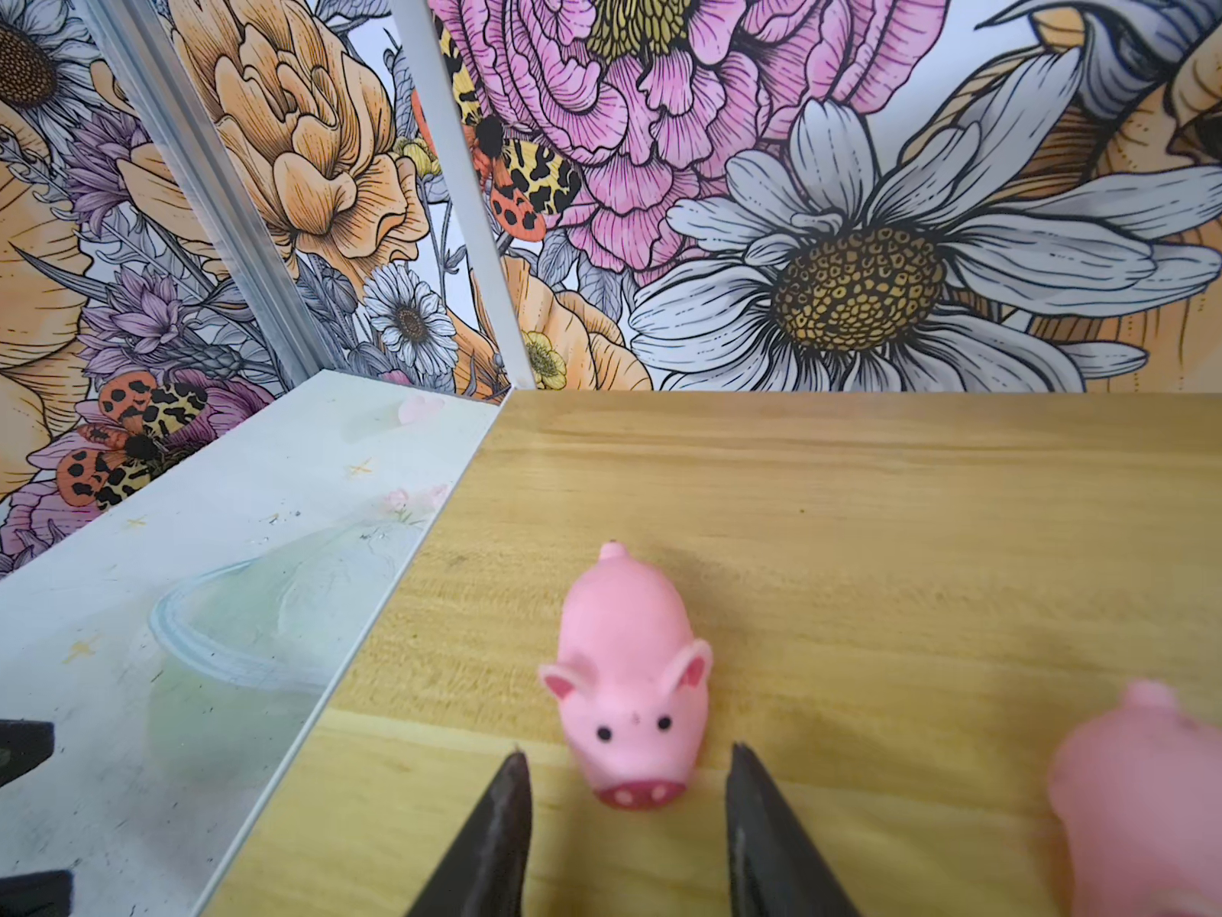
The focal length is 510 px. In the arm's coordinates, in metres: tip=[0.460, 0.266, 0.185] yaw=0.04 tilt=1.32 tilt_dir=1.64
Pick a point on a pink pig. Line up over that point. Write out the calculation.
Pink pig: pixel (1194, 835)
Going straight down, the gripper lands at: (622, 779)
Error right in the picture ≈ 0.081 m
Error up in the picture ≈ -0.014 m
Picture right, in the arm's axes = (cos(yaw), sin(yaw)) = (cos(0.04), sin(0.04)) = (0.999, 0.040)
Picture up, in the arm's axes = (-sin(yaw), cos(yaw)) = (-0.040, 0.999)
Move = error right · picture right + error up · picture up = 0.081 · (0.999, 0.040) + (-0.014) · (-0.040, 0.999) = (0.081, -0.011) m
Target = tip + move = (0.460, 0.266) + (0.081, -0.011) = (0.541, 0.255) m
Distance to move = √(0.081² + (-0.011)²) = 0.082 m
Lined up to begin with (within 0.02 m)? 0.082 ≥ 0.02, so no
